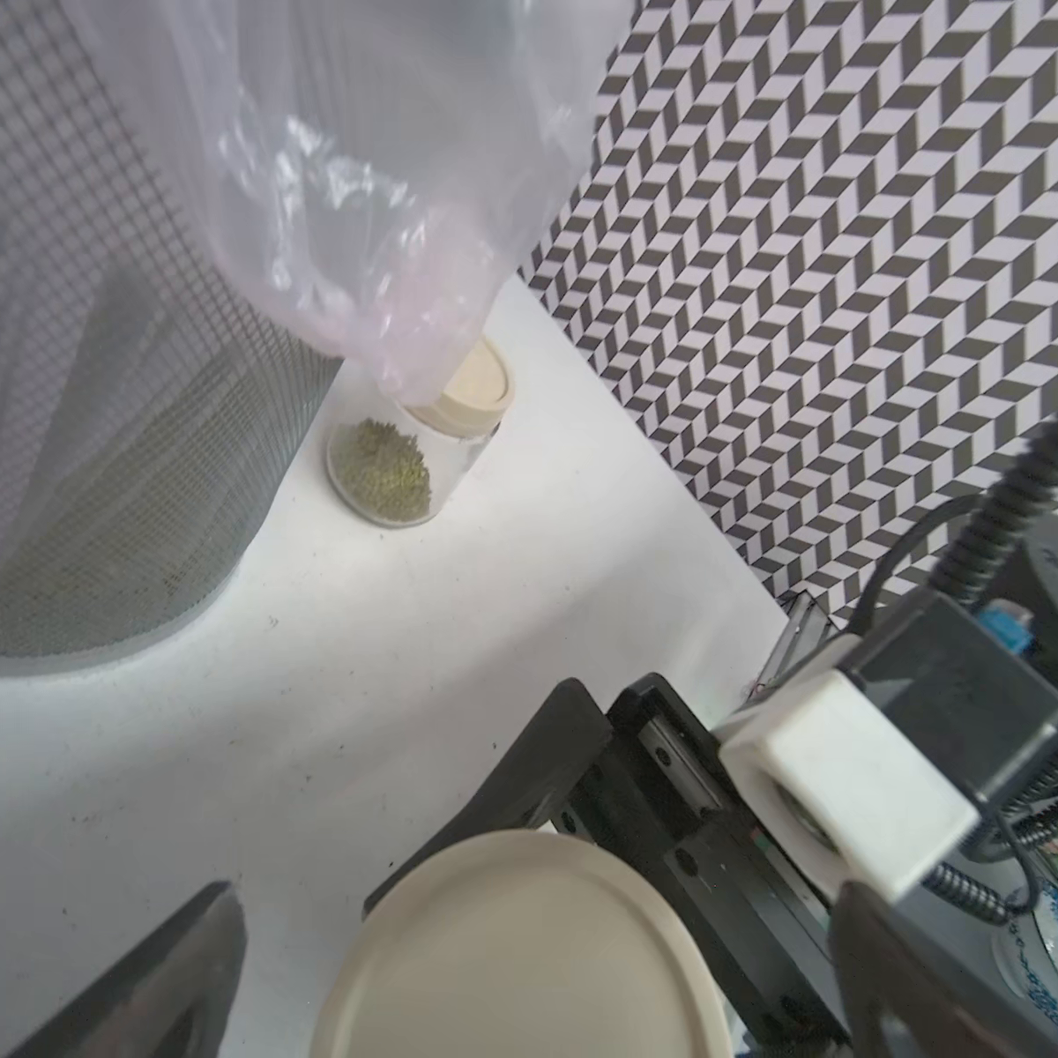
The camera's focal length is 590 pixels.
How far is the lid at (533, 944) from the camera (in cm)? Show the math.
True size: about 7.1 cm
Edges: (354, 944), (694, 944)
Size in pixels = 694 - 354 = 340 px
Depth = focal length * true size / size in pixels = 590 * 7.1 / 340 = 12.3 cm
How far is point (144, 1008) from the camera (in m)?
0.069
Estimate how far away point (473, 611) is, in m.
0.409
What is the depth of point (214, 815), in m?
0.261
